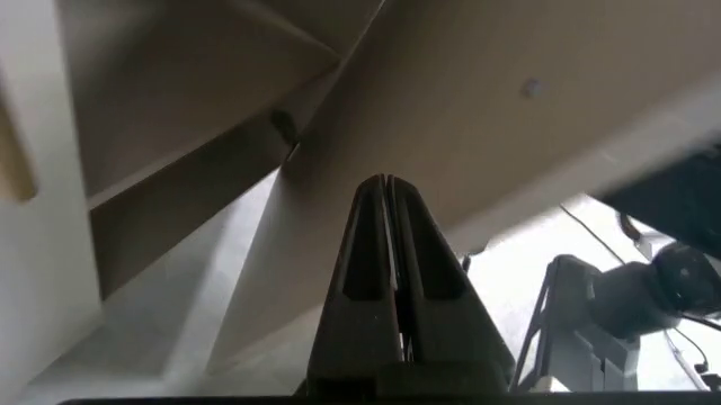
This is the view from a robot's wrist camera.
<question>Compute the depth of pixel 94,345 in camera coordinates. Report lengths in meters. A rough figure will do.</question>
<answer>The camera is 0.56 m from pixel 94,345.</answer>
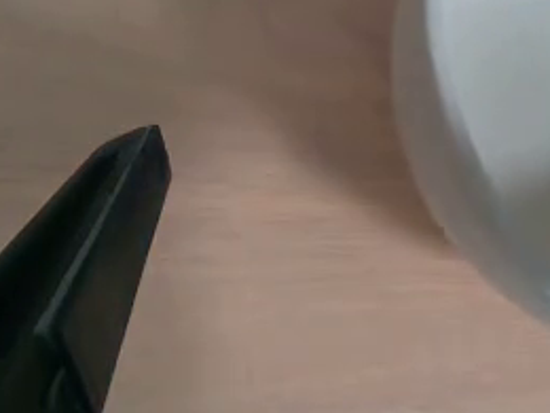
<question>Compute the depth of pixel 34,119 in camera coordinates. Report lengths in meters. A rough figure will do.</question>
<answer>The camera is 0.17 m from pixel 34,119.</answer>
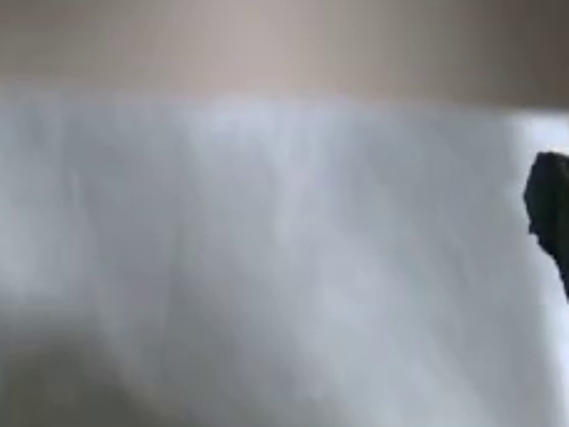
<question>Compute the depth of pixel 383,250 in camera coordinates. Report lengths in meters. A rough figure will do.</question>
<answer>The camera is 0.66 m from pixel 383,250.</answer>
